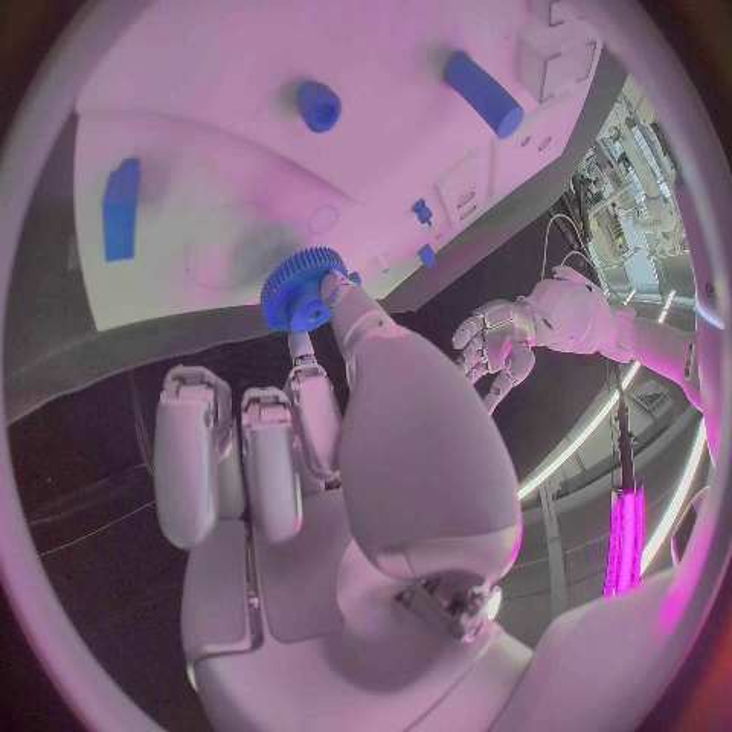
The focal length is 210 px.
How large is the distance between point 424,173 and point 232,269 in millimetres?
155

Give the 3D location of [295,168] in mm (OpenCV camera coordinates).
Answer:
(-33, -82, 85)

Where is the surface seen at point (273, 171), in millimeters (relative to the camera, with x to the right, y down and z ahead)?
(-42, -77, 80)

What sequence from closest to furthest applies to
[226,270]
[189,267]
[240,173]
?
[240,173]
[189,267]
[226,270]

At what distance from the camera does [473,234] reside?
0.319 metres

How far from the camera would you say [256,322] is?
7.87 inches

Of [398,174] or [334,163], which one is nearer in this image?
[334,163]

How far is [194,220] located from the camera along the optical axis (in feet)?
0.237

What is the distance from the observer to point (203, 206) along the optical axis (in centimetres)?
7.0

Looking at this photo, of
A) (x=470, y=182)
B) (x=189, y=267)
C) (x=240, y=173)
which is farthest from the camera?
(x=470, y=182)

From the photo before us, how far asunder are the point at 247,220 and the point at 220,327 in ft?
0.337

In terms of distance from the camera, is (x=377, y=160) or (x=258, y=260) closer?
(x=377, y=160)

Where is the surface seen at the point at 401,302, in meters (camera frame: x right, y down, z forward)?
(0.110, -0.130, 0.508)

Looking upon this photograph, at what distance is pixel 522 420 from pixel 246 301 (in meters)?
1.240

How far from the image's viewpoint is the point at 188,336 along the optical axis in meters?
0.141

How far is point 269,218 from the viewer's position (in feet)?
0.340

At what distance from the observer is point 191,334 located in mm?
143

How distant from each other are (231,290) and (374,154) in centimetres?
12.2

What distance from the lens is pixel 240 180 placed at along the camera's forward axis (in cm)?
7.3

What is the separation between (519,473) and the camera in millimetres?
906

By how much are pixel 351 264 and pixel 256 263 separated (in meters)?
0.106

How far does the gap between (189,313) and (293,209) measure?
97mm
